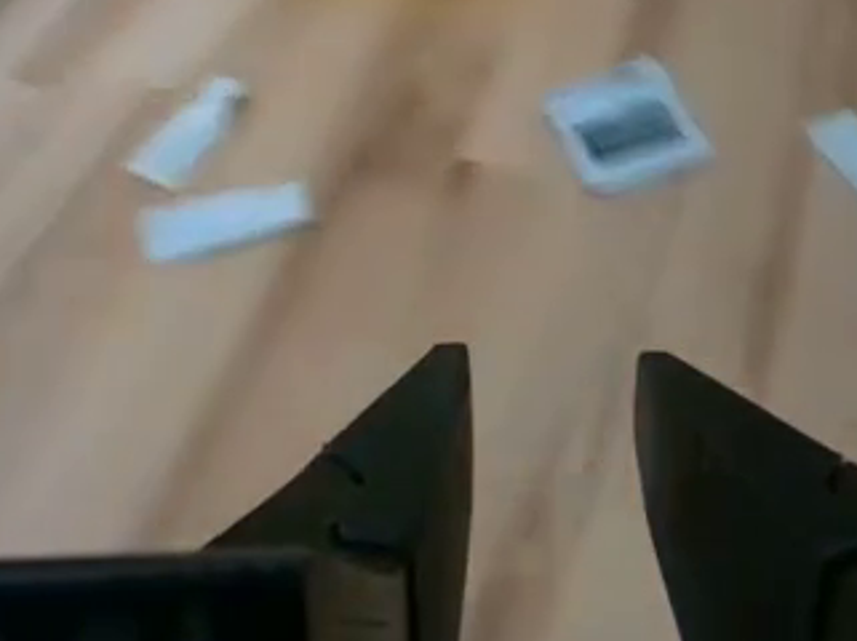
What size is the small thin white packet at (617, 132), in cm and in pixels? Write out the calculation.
Actual span ≈ 5.1 cm
Opposite edges: (568, 153), (683, 104)
Span in pixels = √((683 - 568)² + (153 - 104)²) = 125 px
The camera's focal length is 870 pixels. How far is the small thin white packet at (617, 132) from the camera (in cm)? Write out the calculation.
Distance = focal length × actual span / span in pixels = 870 × 5.1 / 125 = 35.5 cm
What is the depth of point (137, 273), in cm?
32.3
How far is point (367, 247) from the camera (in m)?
0.320
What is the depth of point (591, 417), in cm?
27.5
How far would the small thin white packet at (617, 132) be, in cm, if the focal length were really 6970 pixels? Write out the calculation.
Distance = focal length × actual span / span in pixels = 6970 × 5.1 / 125 = 284.4 cm
